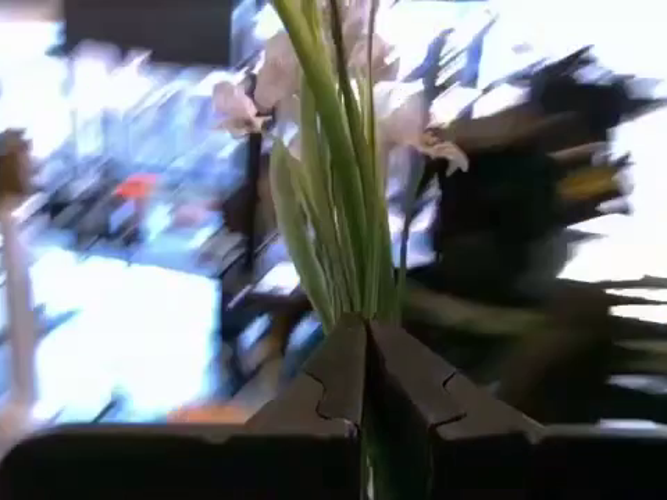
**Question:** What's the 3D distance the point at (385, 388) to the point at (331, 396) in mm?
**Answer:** 18mm

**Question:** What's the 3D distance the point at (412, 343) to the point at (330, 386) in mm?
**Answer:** 25mm

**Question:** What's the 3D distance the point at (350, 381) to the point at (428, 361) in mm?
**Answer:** 16mm

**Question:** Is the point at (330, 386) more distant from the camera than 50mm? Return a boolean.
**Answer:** true

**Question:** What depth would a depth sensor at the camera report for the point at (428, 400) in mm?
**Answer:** 65mm

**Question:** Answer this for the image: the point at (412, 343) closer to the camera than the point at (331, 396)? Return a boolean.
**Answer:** false

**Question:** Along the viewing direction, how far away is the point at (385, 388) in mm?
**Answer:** 80mm

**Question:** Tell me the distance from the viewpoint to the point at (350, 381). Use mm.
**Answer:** 70mm

